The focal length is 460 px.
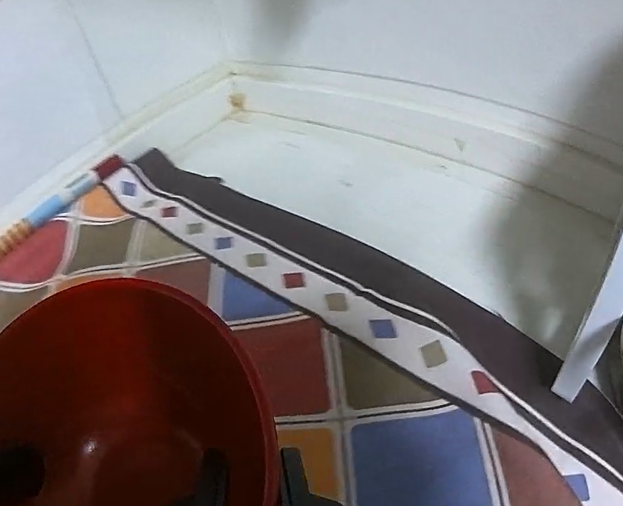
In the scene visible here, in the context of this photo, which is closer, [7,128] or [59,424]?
[59,424]

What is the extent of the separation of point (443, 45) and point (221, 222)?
0.234m

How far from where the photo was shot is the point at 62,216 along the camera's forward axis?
1.249 ft

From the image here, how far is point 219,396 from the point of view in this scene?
0.125 m

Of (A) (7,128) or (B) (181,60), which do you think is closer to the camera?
(A) (7,128)

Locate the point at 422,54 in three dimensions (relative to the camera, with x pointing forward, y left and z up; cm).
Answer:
(35.7, -9.6, 16.9)

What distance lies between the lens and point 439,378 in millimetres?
231

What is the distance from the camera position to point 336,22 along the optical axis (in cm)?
38.8

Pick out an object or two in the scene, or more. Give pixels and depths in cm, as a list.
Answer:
- red bowl (122, 390): 14.3 cm

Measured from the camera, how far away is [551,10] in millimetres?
261

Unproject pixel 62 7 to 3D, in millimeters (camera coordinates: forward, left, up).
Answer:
(338, 214, 240)

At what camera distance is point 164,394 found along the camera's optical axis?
5.56 inches

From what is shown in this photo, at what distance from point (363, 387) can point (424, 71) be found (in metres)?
0.272

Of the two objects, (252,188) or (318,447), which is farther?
(252,188)

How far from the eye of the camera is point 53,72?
0.357 metres

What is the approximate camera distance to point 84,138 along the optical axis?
1.335 ft

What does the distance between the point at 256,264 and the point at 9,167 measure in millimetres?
253

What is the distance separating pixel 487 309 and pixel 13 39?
42.5cm
